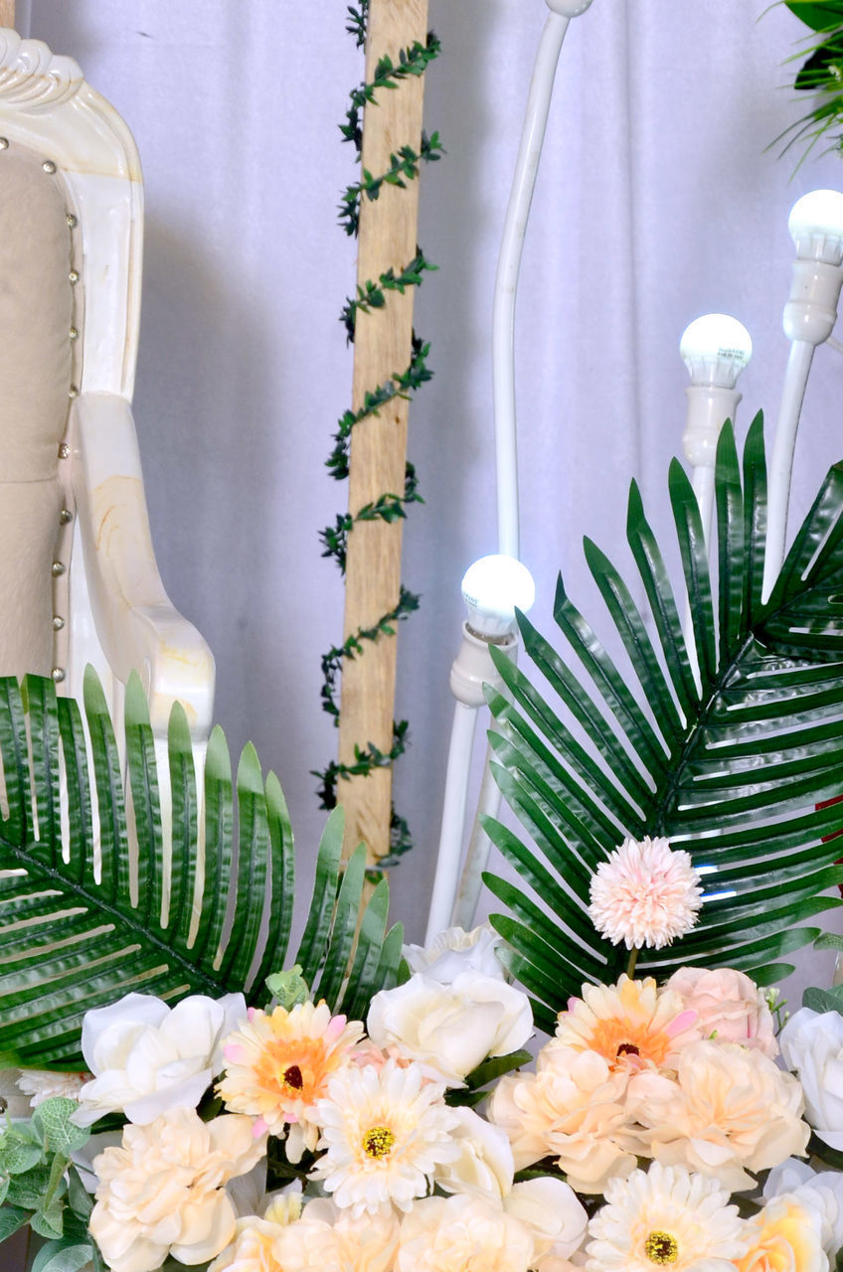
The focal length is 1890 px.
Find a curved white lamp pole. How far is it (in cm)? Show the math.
Pixel: (467, 685)
Edges: (429, 940), (498, 555)
Apparent size = √((498 − 429)² + (940 − 555)²) = 391 px
True size ≈ 37.3 cm
Depth = focal length × true size / apparent size = 1890 × 37.3 / 391 = 180.3 cm
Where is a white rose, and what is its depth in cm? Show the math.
Pixel: (153, 1054)
Edges: (80, 1094), (245, 1005)
Apparent size = √((245 − 80)² + (1094 − 1005)²) = 187 px
True size ≈ 10.9 cm
Depth = focal length × true size / apparent size = 1890 × 10.9 / 187 = 110.2 cm
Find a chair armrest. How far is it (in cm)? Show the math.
Pixel: (132, 568)
Edges: (82, 396), (196, 736)
Apparent size = √((196 − 82)² + (736 − 396)²) = 359 px
True size ≈ 36.8 cm
Depth = focal length × true size / apparent size = 1890 × 36.8 / 359 = 193.7 cm
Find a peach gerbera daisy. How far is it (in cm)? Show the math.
Pixel: (286, 1068)
Edges: (256, 1132), (324, 1003)
Apparent size = √((324 − 256)² + (1132 − 1003)²) = 146 px
True size ≈ 8.3 cm
Depth = focal length × true size / apparent size = 1890 × 8.3 / 146 = 107.4 cm
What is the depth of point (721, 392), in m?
1.895
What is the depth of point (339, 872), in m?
1.281
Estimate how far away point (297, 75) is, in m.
2.635
